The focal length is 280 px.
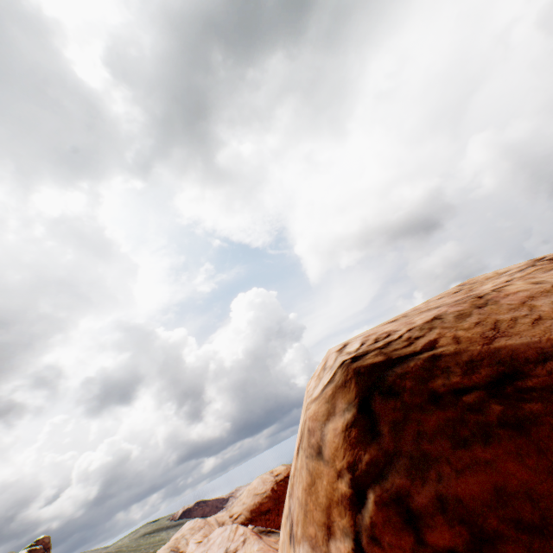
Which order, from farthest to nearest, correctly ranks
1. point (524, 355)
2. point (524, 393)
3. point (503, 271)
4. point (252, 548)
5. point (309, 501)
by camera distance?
1. point (252, 548)
2. point (503, 271)
3. point (309, 501)
4. point (524, 355)
5. point (524, 393)

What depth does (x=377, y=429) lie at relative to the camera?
2902 mm

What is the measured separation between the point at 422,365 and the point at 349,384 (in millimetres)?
858

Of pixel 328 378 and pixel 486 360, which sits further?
pixel 328 378

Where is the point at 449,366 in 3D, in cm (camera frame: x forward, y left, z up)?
(307, -192, -100)

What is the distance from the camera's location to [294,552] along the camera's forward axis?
3.64 metres

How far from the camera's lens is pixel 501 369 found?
287 cm

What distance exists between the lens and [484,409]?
260 centimetres

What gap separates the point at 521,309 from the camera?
4.01m

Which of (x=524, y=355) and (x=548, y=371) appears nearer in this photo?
(x=548, y=371)

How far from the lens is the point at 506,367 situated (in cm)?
287

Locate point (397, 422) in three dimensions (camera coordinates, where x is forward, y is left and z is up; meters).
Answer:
(2.86, -1.25, -1.51)

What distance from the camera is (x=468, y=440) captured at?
2516 mm

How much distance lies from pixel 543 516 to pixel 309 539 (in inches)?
92.1

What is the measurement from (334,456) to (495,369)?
76.8 inches

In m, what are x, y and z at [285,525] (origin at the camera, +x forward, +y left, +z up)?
(4.48, -0.15, -4.04)

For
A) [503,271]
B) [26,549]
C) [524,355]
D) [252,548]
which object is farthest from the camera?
[26,549]

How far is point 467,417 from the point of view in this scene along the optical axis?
103 inches

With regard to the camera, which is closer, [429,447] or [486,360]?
[429,447]

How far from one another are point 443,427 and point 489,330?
164cm

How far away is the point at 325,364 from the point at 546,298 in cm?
352

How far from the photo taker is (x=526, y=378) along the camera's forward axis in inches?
107

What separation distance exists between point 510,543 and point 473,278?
9665 mm
